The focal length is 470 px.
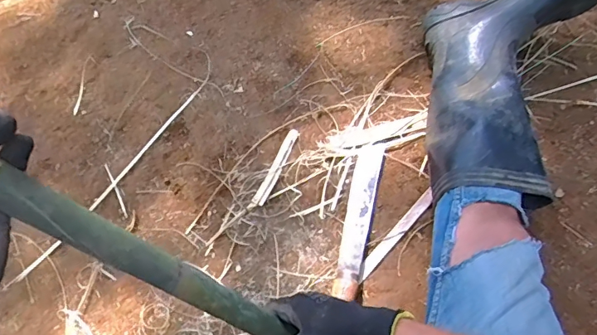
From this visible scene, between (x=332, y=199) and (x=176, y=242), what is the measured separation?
258 millimetres

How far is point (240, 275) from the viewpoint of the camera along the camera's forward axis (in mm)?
719

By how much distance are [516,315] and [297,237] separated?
0.335m

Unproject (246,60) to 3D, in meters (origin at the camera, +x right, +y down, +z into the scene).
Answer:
(-0.095, -0.195, 0.856)

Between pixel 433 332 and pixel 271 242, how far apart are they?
0.320 m

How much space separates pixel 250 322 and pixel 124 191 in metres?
0.404

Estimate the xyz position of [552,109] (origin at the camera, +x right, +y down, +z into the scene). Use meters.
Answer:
(0.408, -0.094, 0.749)

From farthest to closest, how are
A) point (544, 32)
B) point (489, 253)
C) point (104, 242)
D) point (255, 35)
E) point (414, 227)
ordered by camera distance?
point (255, 35)
point (544, 32)
point (414, 227)
point (489, 253)
point (104, 242)

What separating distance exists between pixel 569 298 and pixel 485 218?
0.676ft

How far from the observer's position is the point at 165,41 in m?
0.878

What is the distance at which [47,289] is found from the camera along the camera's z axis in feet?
2.401

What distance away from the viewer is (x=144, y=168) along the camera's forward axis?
2.611 feet

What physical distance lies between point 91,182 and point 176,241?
0.628ft

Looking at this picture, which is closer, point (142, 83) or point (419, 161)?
point (419, 161)

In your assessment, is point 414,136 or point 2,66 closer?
point 414,136

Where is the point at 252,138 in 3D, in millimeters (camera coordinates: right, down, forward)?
(-78, -50, 791)

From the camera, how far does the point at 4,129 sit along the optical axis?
12.22 inches

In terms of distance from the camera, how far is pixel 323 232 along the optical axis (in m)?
0.720

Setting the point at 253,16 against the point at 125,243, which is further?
the point at 253,16

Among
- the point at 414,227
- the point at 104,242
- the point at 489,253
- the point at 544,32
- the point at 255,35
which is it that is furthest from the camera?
the point at 255,35

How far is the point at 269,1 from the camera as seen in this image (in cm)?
91.7

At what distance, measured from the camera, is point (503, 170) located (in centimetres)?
62.1

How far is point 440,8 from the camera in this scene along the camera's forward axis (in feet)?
2.606
